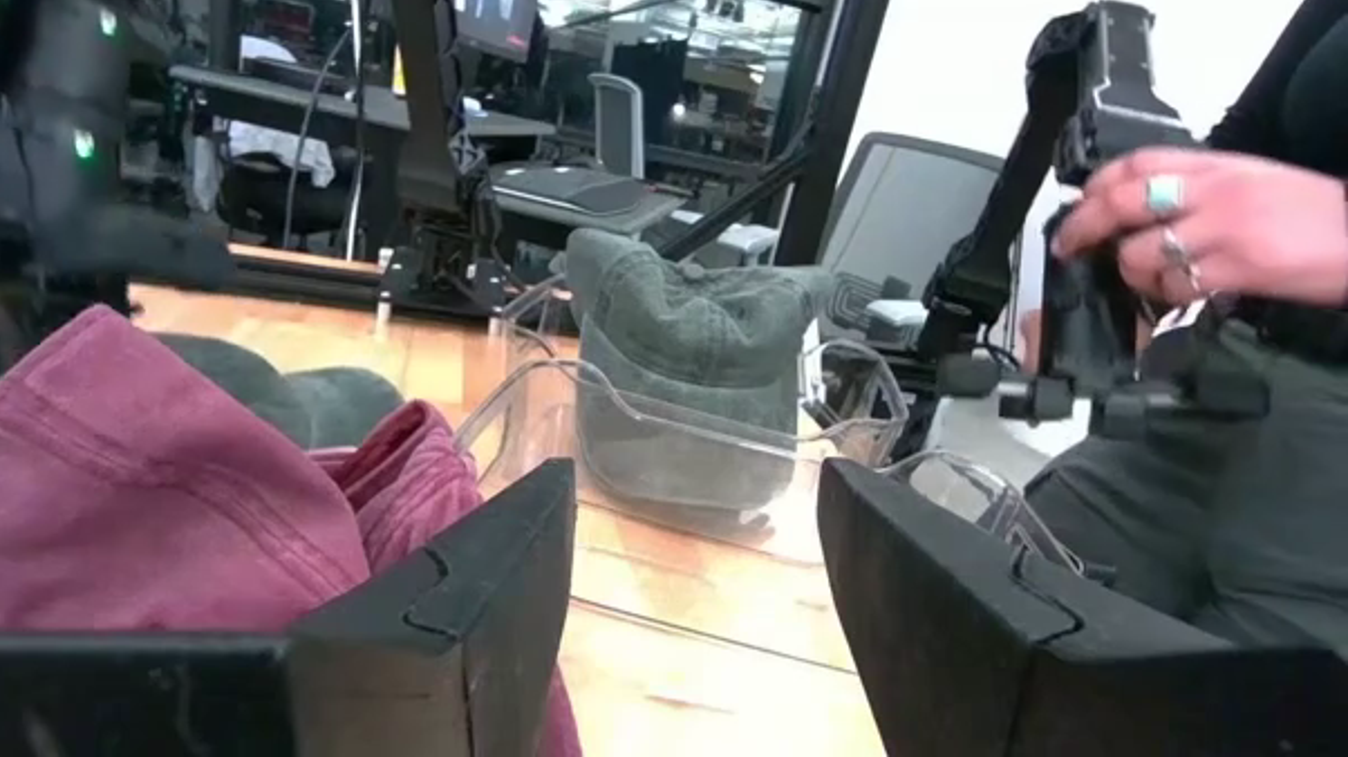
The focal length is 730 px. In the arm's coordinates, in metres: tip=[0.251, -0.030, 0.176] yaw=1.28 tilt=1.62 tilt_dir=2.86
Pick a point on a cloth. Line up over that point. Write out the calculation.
Cloth: at (126, 511)
Spot straight below the gripper: below the image
Gap right in the image ≈ -0.143 m
Gap up in the image ≈ 0.084 m
Image right, in the arm's axes = (cos(yaw), sin(yaw)) = (cos(1.28), sin(1.28)) = (0.287, 0.958)
Image up, in the arm's axes = (-sin(yaw), cos(yaw)) = (-0.958, 0.287)
Move = gap right · image right + gap up · image up = -0.143 · (0.287, 0.958) + 0.084 · (-0.958, 0.287) = (-0.122, -0.113) m
New position = tip + move = (0.251, -0.030) + (-0.122, -0.113) = (0.129, -0.143) m
Length of the move = √((-0.122)² + (-0.113)²) = 0.166 m
Already lined up (within 0.02 m)? 0.166 ≥ 0.02, so no
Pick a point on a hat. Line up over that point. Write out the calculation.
Hat: at (693, 332)
Spot straight below the gripper: below the image
Gap right in the image ≈ 0.035 m
Gap up in the image ≈ 0.327 m
Image right, in the arm's axes = (cos(yaw), sin(yaw)) = (cos(1.28), sin(1.28)) = (0.287, 0.958)
Image up, in the arm's axes = (-sin(yaw), cos(yaw)) = (-0.958, 0.287)
Move = gap right · image right + gap up · image up = 0.035 · (0.287, 0.958) + 0.327 · (-0.958, 0.287) = (-0.303, 0.127) m
New position = tip + move = (0.251, -0.030) + (-0.303, 0.127) = (-0.052, 0.097) m
Length of the move = √((-0.303)² + 0.127²) = 0.329 m
Already lined up (within 0.02 m)? 0.329 ≥ 0.02, so no
